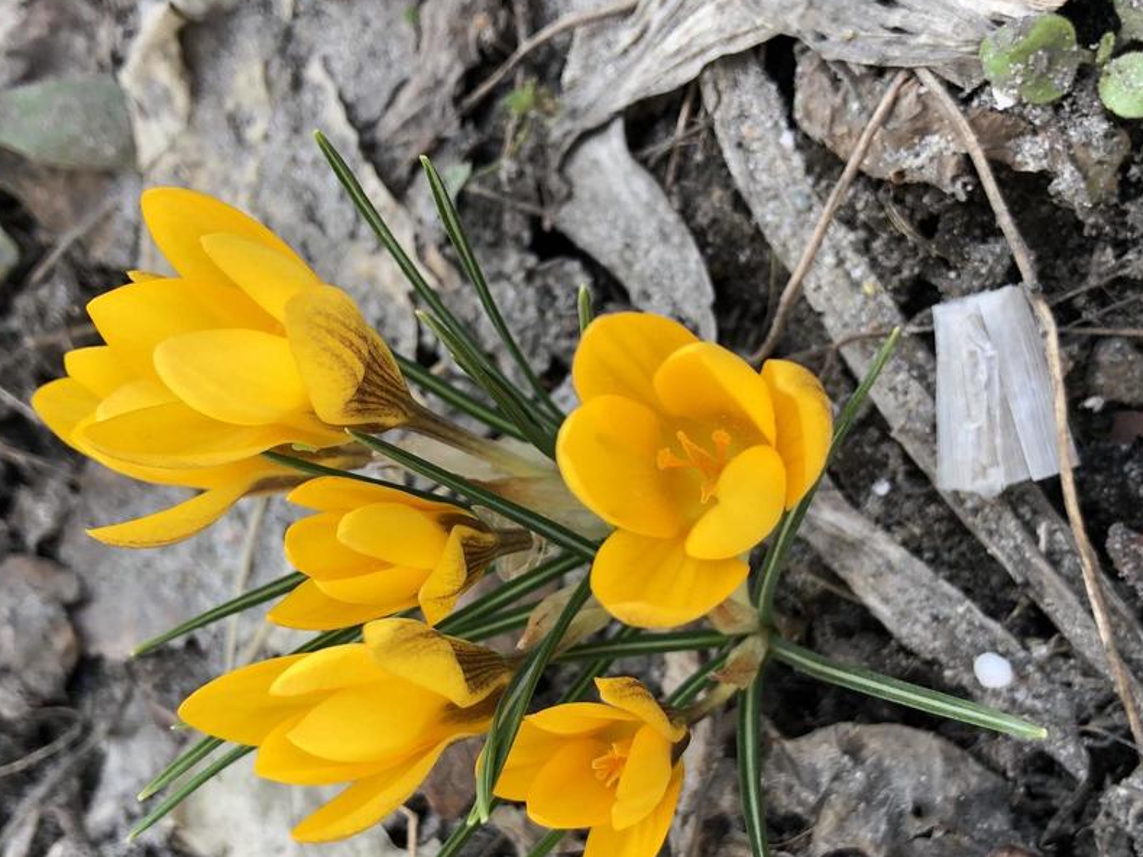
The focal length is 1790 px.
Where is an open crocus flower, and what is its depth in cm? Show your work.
Pixel: (216, 368)
Endpoints: (83, 452), (343, 293)
Span in pixels = √((343 - 83)² + (452 - 293)²) = 305 px
Physical span ≈ 4.2 cm
Distance = focal length × physical span / span in pixels = 1790 × 4.2 / 305 = 24.6 cm
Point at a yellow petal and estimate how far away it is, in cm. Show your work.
Pixel: (171, 520)
Endpoints: (103, 543), (246, 492)
Span in pixels = √((246 - 103)² + (543 - 492)²) = 152 px
Physical span ≈ 2.2 cm
Distance = focal length × physical span / span in pixels = 1790 × 2.2 / 152 = 25.9 cm
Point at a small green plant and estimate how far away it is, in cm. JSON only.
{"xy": [1142, 19], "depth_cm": 27.1}
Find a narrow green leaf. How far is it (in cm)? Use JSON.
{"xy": [764, 853], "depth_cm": 27.3}
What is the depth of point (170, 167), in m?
0.364
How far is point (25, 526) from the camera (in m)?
0.380
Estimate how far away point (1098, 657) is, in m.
0.289
